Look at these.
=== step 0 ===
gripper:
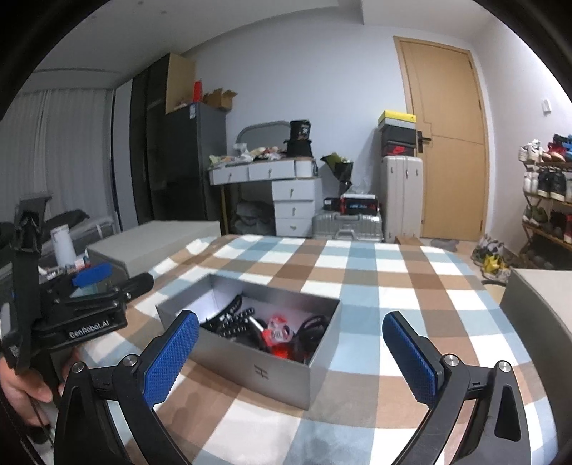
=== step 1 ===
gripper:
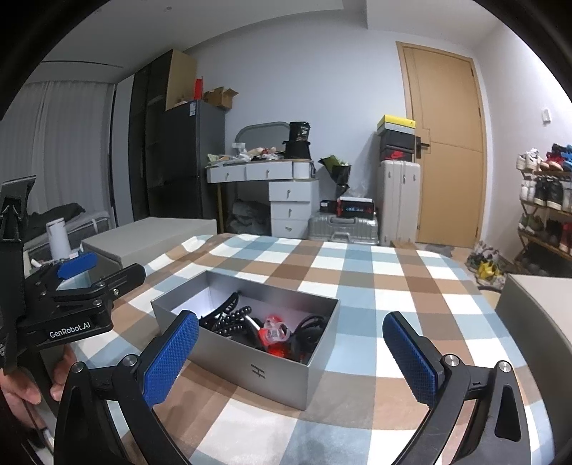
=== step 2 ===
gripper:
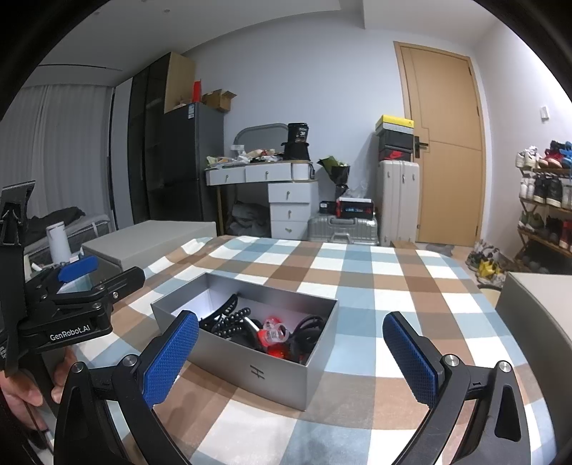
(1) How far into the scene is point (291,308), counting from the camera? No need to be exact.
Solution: ~24cm.
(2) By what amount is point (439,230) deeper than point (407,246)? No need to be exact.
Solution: ~49cm.
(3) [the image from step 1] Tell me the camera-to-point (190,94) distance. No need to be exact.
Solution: ~186cm.
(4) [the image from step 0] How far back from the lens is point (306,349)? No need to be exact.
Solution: ~20cm.
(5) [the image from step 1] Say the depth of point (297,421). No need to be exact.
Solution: ~14cm.
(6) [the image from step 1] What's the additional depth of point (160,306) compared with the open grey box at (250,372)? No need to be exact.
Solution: ~3cm.
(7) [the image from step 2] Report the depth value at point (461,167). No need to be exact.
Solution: ~156cm.
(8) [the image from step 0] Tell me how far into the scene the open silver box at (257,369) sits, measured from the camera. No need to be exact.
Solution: ~16cm.
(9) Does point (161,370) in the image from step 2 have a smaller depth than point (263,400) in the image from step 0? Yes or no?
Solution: Yes.
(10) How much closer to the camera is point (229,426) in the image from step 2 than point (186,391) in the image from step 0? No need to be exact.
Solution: 4cm.
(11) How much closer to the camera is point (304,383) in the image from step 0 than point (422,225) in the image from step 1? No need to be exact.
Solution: 173cm.
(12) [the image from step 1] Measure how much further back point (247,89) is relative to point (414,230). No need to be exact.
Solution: ~42cm.
